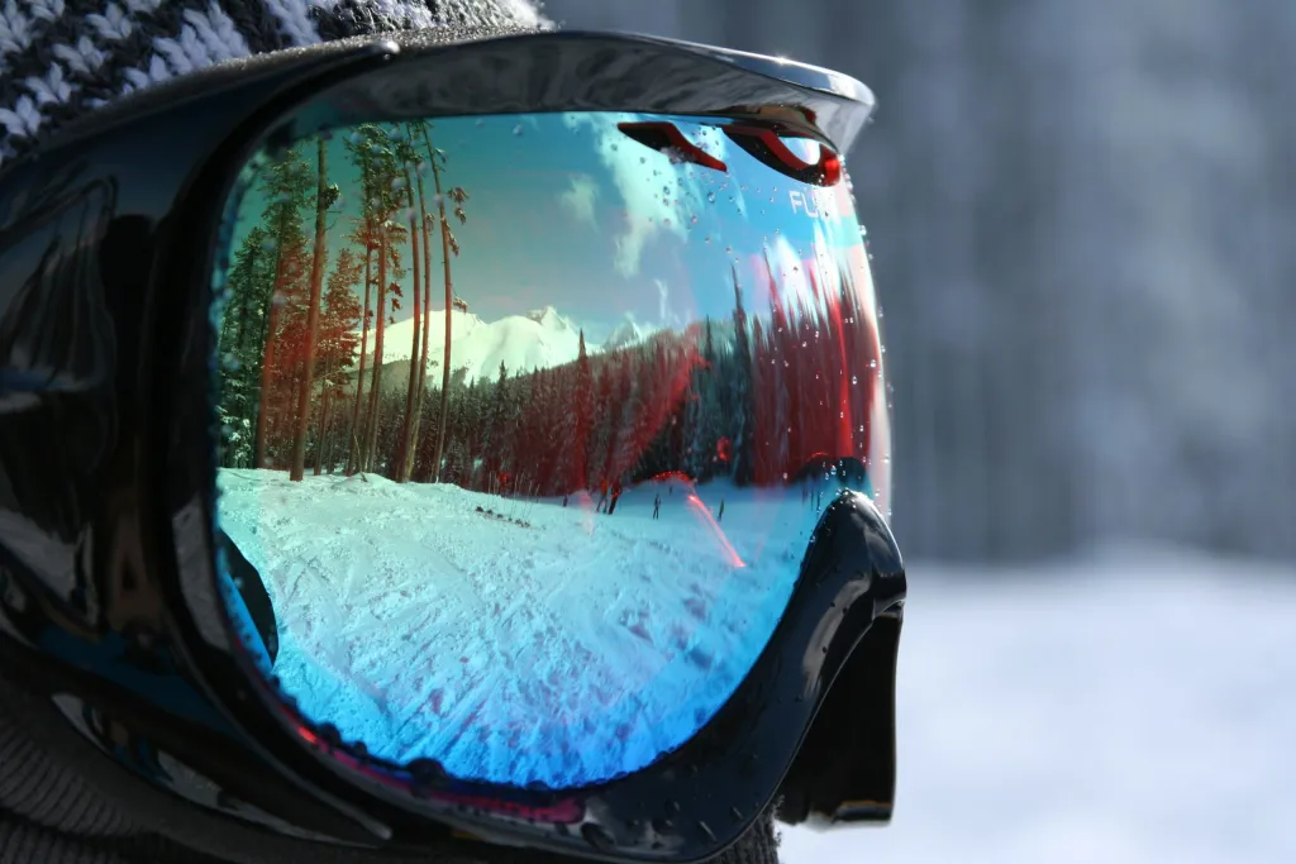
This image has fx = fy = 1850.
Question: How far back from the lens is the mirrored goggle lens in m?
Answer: 0.284

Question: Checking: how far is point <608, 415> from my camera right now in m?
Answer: 0.295

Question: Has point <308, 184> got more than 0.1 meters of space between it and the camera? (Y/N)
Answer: Y

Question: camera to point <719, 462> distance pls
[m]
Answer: 0.311

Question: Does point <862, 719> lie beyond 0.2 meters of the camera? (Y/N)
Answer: Y

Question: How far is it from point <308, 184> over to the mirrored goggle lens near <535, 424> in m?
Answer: 0.051

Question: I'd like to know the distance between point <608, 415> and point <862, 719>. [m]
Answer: 0.095

